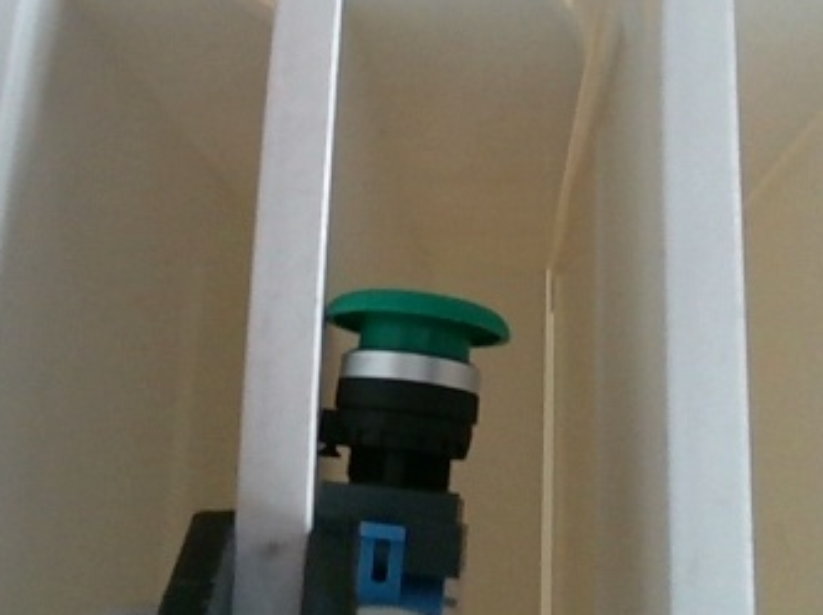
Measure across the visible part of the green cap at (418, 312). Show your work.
Real span ≈ 1.2 cm
Endpoints: (414, 350), (421, 292)
Span in the image = √((421 − 414)² + (350 − 292)²) = 58 px
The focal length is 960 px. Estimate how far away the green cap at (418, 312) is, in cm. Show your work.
Distance from the camera = focal length × real span / span in the image = 960 × 1.2 / 58 = 19.9 cm
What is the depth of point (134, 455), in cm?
26.4
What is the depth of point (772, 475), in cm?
25.5
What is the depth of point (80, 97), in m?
0.216
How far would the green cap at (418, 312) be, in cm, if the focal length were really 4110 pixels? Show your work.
Distance from the camera = focal length × real span / span in the image = 4110 × 1.2 / 58 = 85.0 cm
